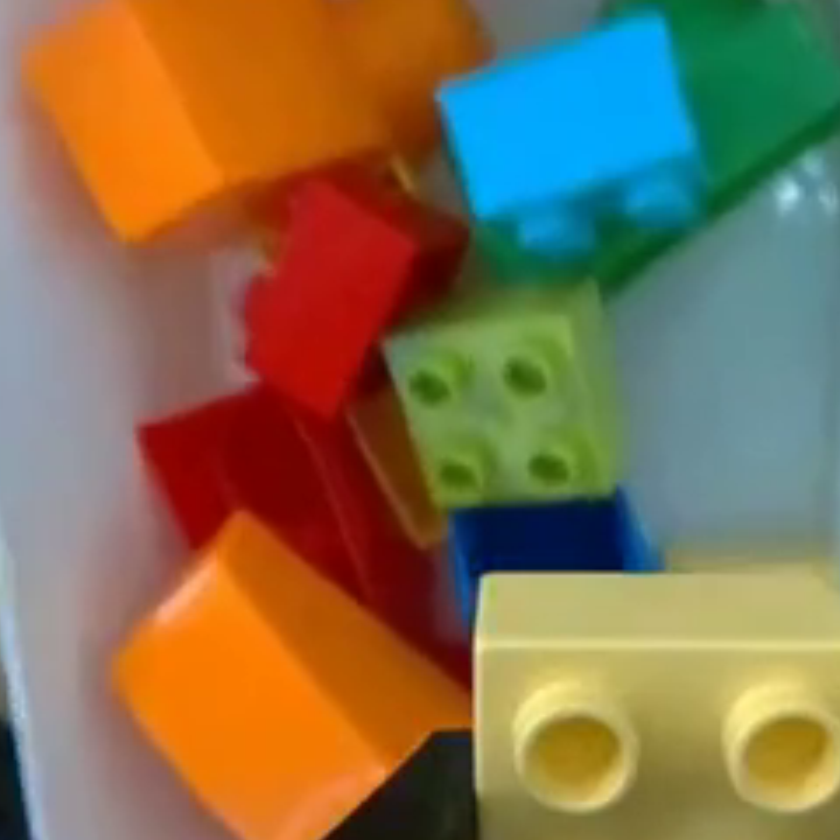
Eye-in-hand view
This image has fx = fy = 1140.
the blue block at (x=575, y=148) width, estimated (inches): 1.3
far object the pale yellow block at (x=677, y=687) vs the blue block at (x=575, y=148): blue block
estimated depth of the lime-green four-stud block at (x=505, y=376) (inches): 7.0
